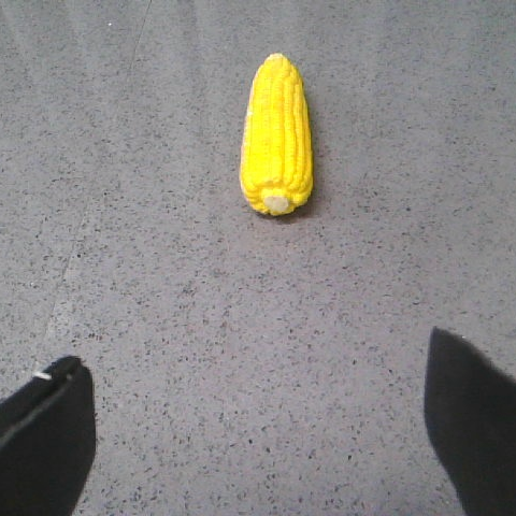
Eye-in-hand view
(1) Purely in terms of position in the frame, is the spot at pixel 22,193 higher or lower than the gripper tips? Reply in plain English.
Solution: The spot at pixel 22,193 is higher in the frame.
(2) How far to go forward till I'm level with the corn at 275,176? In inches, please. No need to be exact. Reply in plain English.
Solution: The axial distance from the jaws to the corn at 275,176 is 10 in.
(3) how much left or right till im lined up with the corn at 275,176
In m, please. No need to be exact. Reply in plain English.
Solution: Seen from the wrist camera, the corn at 275,176 is offset from the fingertips by 0.01 m right.
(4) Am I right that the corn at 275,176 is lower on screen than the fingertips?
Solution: No.
